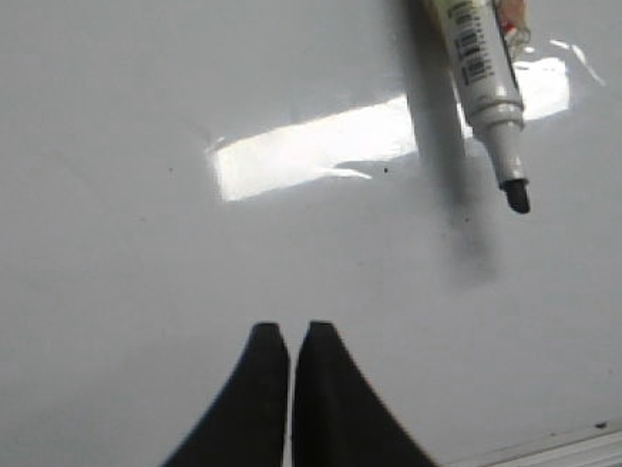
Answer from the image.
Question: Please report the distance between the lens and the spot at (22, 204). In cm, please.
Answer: Estimated at 18 centimetres.

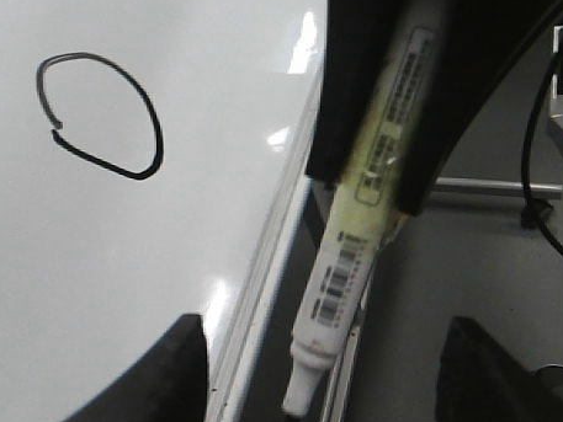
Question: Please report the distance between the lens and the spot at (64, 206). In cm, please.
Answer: Estimated at 31 centimetres.

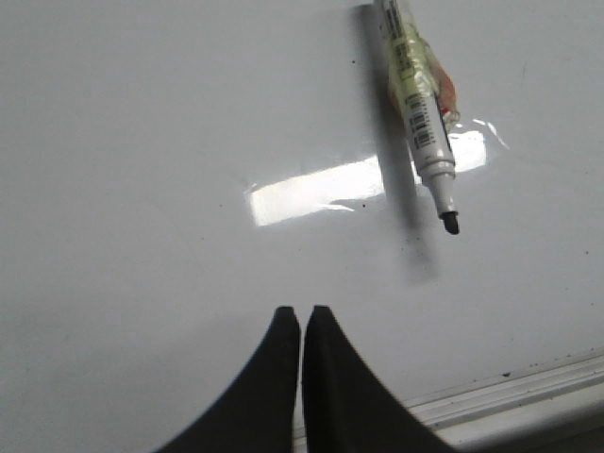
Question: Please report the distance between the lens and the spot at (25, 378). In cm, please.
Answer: Estimated at 16 centimetres.

